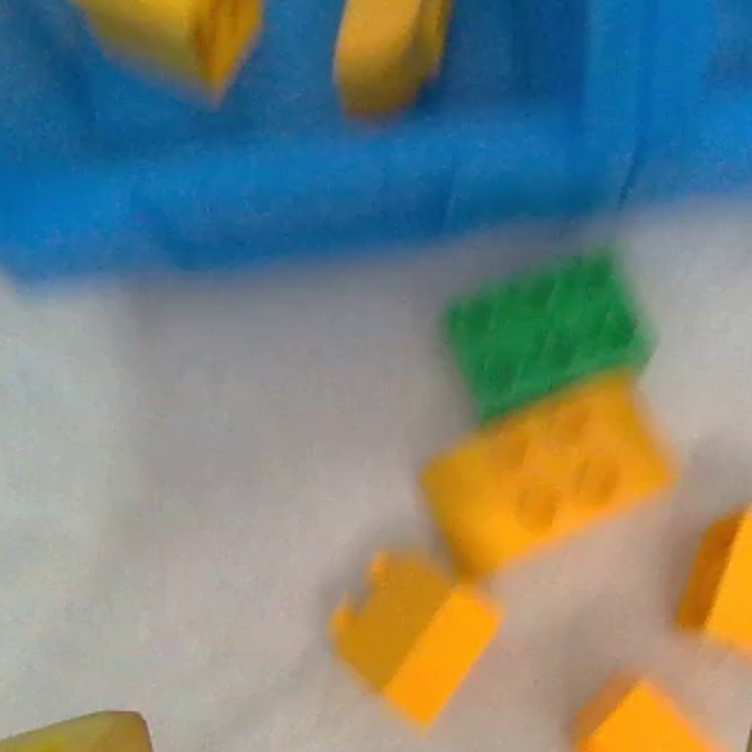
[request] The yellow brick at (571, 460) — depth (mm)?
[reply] 221 mm from the camera.
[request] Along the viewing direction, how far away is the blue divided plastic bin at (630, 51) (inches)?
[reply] It's about 7.1 in away.
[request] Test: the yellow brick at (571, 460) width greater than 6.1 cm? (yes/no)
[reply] no
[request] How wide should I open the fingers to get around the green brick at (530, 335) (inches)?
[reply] Just about 1.2 in.
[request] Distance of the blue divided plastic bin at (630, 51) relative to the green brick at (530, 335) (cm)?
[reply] 7.4 cm or so.
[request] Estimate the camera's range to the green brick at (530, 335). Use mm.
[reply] Around 228 mm.
